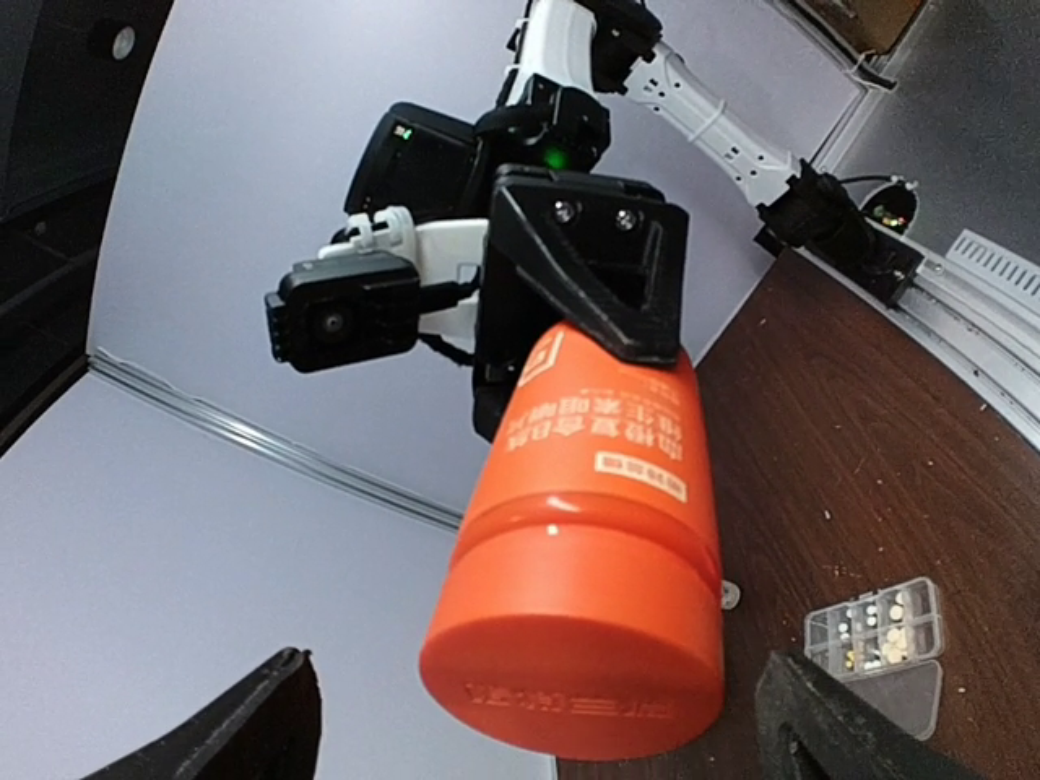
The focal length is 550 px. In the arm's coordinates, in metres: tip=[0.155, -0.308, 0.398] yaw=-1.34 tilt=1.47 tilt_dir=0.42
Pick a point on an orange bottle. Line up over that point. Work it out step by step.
Orange bottle: at (585, 553)
Spot straight below the gripper: (541, 690)
Offset right in the image ≈ 0.033 m
Offset up in the image ≈ 0.008 m
Image right, in the arm's axes = (cos(yaw), sin(yaw)) = (cos(-1.34), sin(-1.34)) = (0.229, -0.973)
Image up, in the arm's axes = (-sin(yaw), cos(yaw)) = (0.973, 0.229)
Move = offset right * image right + offset up * image up = 0.033 * (0.229, -0.973) + 0.008 * (0.973, 0.229) = (0.015, -0.030) m
Goal = tip + move = (0.155, -0.308) + (0.015, -0.030) = (0.170, -0.338) m
Distance to move = sqrt(0.015^2 + (-0.030)^2) = 0.034 m
Lined up before moving (within 0.02 m)? 0.034 >= 0.02, so no
